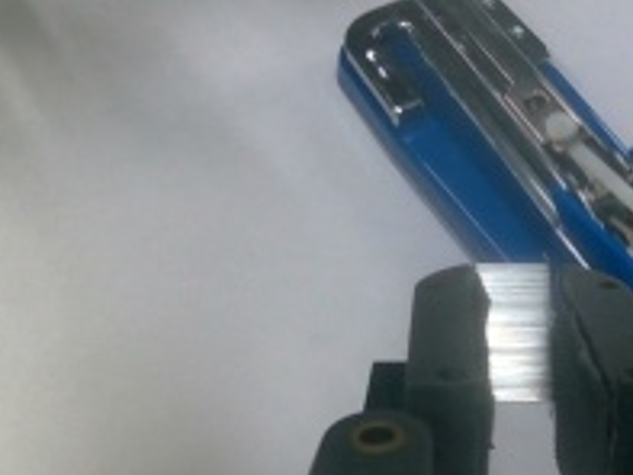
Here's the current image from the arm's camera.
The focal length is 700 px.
> Would pixel x=428, y=190 be more than 400 mm from the camera in this shot? Answer yes or no.
No
> What's the difference between how far pixel x=204, y=235 is and how far the chrome staple channel @ x=624, y=187 is from the camera in mm? Tell me briefly.
About 56 mm further away.
> Is pixel x=265, y=428 more distant from the camera than 250 mm? Answer yes or no.
No
